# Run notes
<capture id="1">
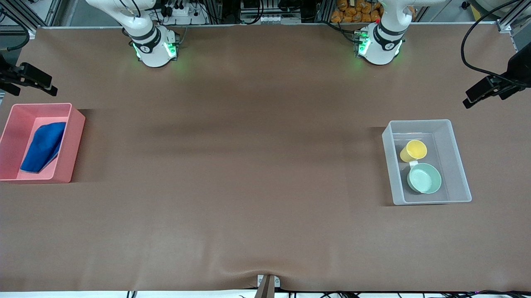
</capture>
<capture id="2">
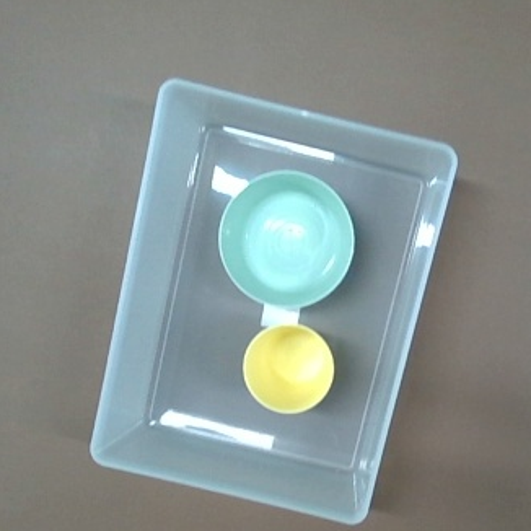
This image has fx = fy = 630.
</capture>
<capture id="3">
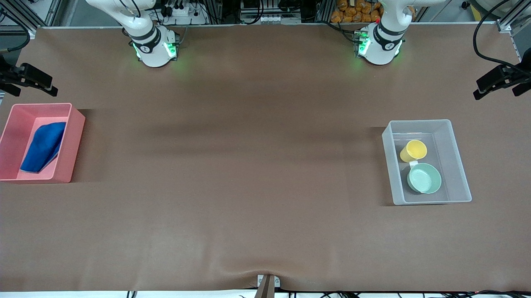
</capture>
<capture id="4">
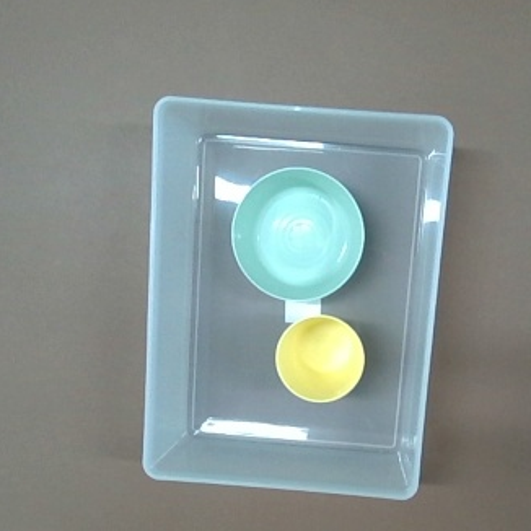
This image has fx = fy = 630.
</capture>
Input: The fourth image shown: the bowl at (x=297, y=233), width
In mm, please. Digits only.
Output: 123
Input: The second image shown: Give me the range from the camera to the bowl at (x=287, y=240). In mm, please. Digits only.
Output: 606
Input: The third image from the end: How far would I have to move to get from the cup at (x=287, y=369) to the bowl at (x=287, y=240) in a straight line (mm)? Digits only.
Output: 125
